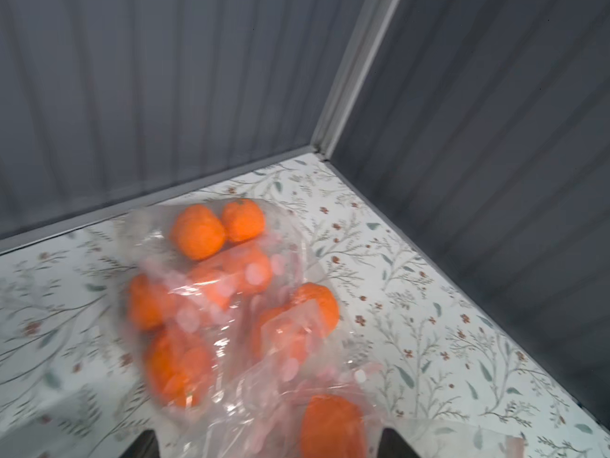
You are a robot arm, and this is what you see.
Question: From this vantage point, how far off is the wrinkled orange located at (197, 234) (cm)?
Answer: About 39.3 cm from the camera.

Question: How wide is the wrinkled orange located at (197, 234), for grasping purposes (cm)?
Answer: Roughly 6.1 cm.

